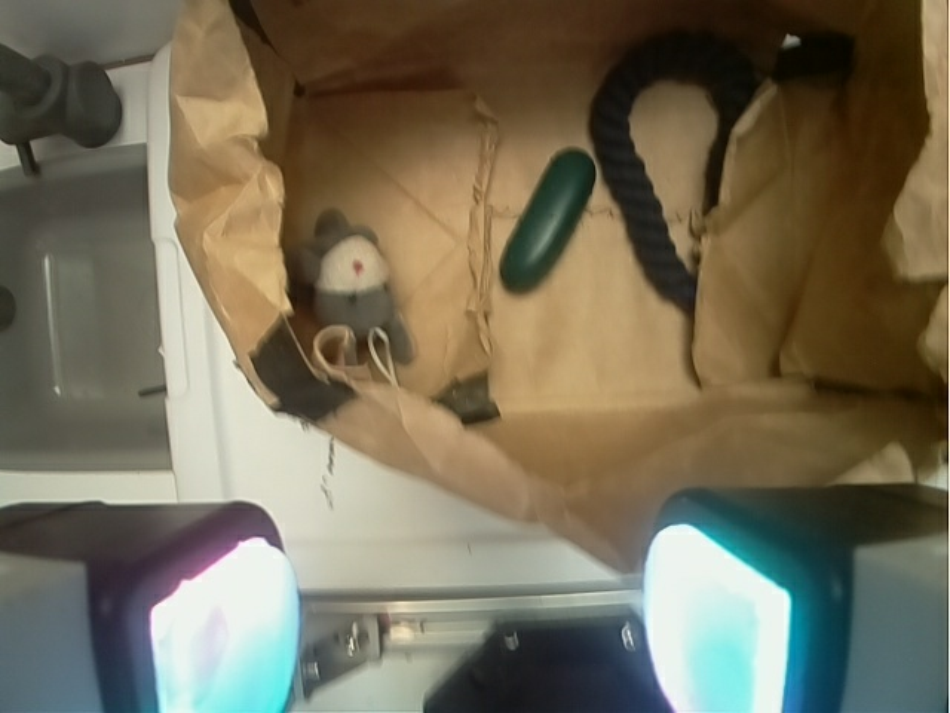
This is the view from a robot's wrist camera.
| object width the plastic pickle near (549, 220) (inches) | 1.0 |
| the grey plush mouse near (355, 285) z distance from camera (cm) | 20.0 |
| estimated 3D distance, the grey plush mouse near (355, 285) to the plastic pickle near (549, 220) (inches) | 3.7 |
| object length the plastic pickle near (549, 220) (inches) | 2.9 |
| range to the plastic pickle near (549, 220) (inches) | 8.8 |
